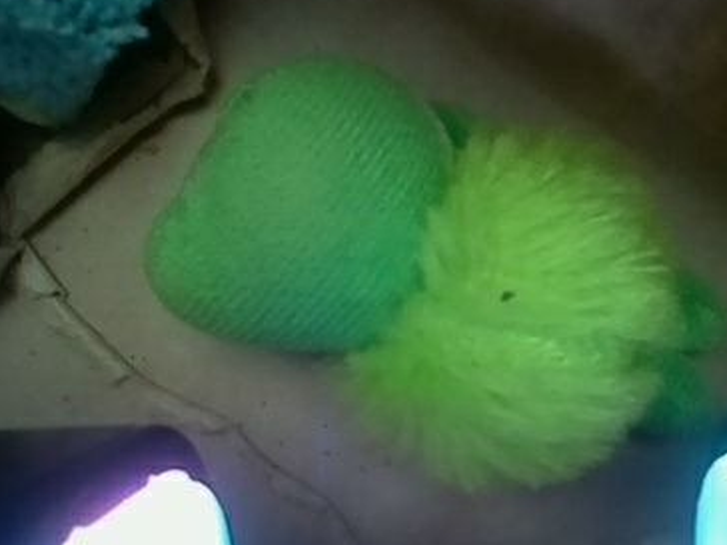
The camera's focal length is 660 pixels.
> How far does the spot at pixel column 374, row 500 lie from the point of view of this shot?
0.097 m.
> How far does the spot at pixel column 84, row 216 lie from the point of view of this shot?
0.098 m.
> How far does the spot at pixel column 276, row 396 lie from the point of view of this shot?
0.098 m.
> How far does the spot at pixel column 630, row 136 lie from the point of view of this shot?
0.086 m.
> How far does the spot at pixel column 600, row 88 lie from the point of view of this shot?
0.085 m.
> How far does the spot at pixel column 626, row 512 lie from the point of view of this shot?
0.092 m.
